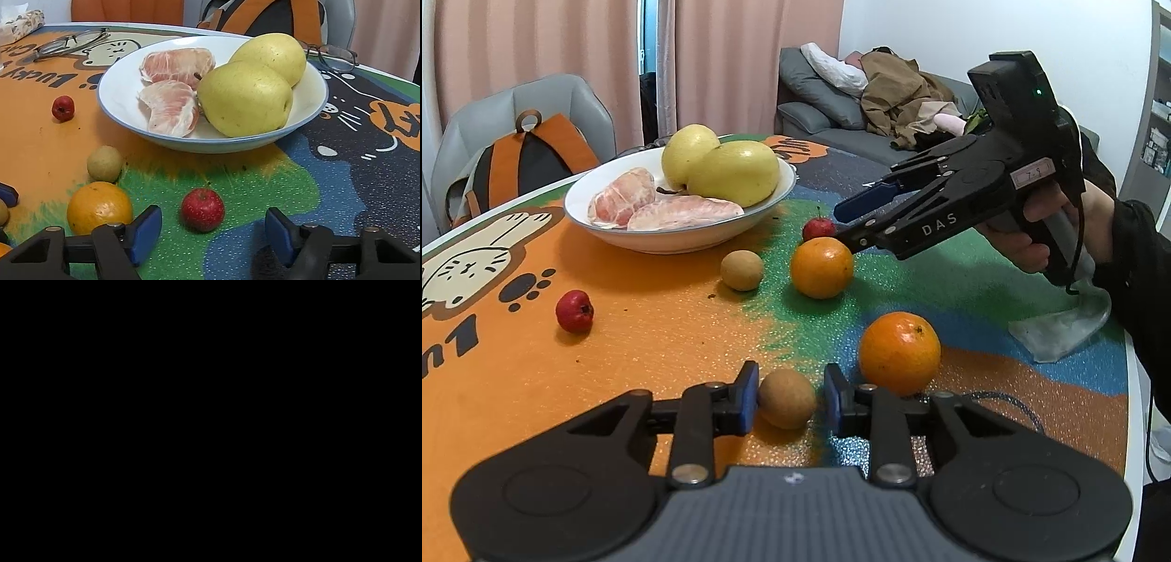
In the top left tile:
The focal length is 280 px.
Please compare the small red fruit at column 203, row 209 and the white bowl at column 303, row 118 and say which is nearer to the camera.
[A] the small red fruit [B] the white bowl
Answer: A
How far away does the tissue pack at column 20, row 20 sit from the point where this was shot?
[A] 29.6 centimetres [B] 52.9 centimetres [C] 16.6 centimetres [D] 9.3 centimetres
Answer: B
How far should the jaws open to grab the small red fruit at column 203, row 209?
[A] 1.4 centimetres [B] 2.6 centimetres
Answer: B
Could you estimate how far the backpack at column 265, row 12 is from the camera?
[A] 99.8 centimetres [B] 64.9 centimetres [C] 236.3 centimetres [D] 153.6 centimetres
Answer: B
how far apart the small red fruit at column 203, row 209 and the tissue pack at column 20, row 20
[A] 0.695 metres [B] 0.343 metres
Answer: A
